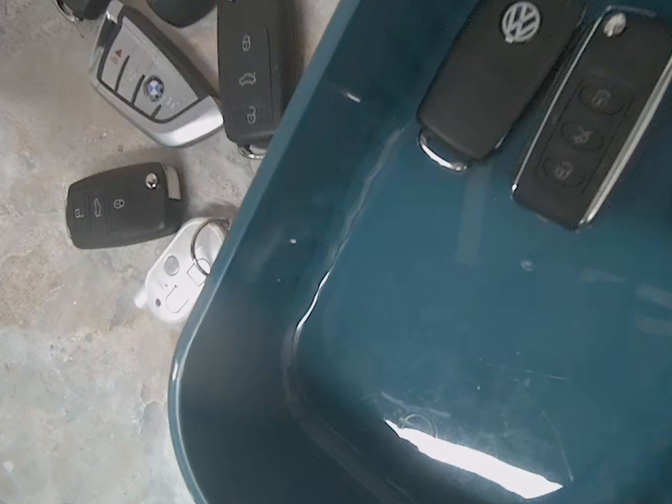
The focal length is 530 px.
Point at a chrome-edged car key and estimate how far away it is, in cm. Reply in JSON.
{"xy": [149, 81], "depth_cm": 24.9}
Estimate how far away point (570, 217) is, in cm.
17.5
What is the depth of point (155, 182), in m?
0.250
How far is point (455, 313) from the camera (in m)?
0.210
